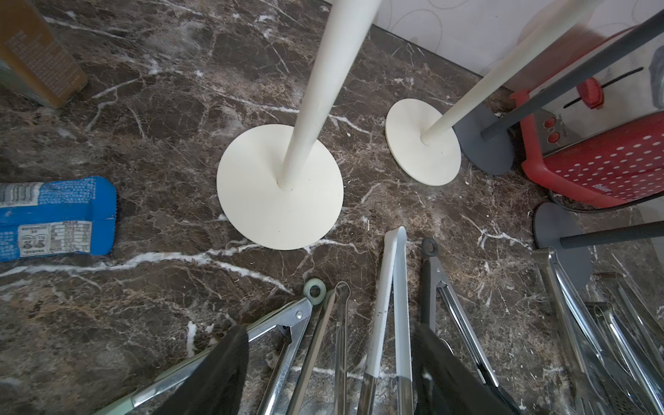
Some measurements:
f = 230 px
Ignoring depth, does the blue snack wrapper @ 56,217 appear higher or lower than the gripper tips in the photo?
higher
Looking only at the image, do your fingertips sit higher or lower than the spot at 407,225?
lower
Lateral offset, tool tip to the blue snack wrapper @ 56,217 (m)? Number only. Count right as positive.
-0.209
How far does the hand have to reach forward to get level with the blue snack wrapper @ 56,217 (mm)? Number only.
93
